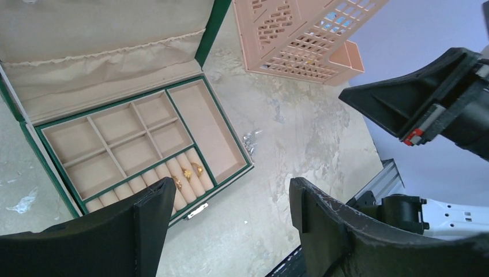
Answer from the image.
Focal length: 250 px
In gripper-forward terms, how far away is the box seen at (112, 101) from the tips in centimeters? Answer: Roughly 14.7 cm.
The box seen at (112, 101) sits on which side of the fingers, left or right? Answer: Left.
